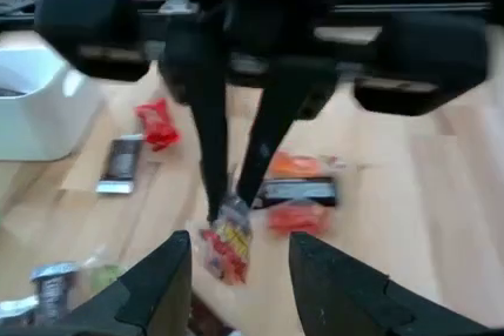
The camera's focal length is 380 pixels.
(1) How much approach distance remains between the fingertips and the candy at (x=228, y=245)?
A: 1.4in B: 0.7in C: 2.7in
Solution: A
